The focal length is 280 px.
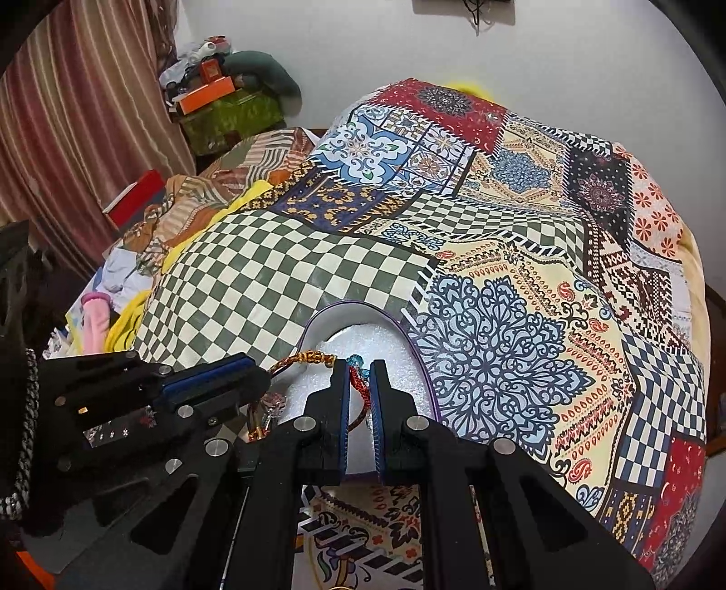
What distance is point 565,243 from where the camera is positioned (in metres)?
0.204

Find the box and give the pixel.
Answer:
(409, 336)

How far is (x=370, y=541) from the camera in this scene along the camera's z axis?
3.65 inches

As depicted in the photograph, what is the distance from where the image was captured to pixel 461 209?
0.986ft

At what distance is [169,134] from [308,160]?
1.539 meters

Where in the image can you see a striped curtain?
(91, 114)

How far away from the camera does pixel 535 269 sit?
0.197 metres

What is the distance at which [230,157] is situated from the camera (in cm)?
88.1

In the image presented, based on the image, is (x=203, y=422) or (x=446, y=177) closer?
(x=203, y=422)

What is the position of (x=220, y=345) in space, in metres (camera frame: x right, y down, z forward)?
(-0.100, 0.034, 0.193)

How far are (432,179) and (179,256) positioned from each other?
1.100 feet

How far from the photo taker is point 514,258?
201mm

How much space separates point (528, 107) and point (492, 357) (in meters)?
1.232

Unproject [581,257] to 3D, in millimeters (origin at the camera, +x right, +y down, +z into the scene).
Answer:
(223, -42, 206)

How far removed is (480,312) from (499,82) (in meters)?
1.197

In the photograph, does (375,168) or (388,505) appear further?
(375,168)

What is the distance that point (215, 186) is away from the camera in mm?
769

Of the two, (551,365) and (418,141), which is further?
(418,141)

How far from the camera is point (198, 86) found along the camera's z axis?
3.021 feet
